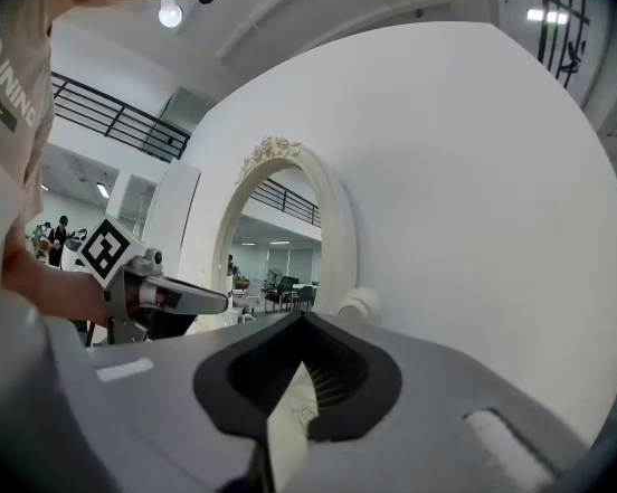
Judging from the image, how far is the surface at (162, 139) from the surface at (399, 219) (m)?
I get 4.228 m.
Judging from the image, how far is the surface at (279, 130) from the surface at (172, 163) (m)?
I get 0.992 m.
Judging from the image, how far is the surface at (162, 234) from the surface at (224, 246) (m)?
I get 0.772 m.
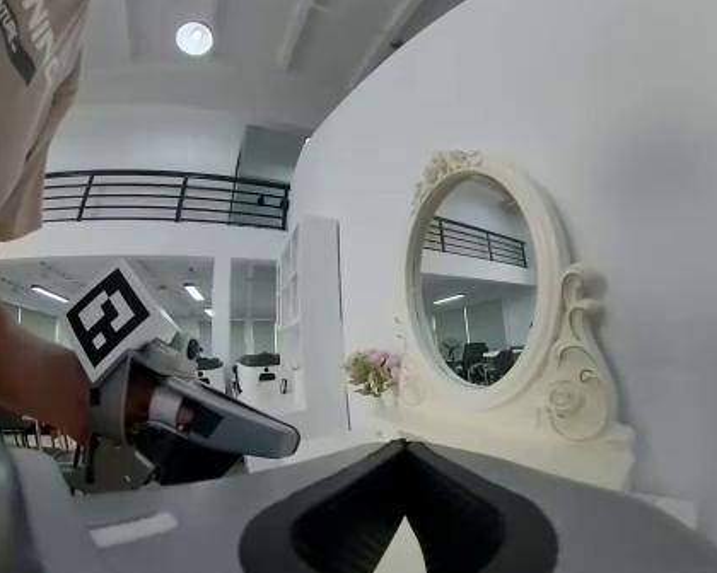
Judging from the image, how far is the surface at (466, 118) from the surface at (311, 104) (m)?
I get 4.742 m.
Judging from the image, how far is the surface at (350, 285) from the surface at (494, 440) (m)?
I get 1.061 m.
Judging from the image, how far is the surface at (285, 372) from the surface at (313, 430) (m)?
I get 0.739 m.
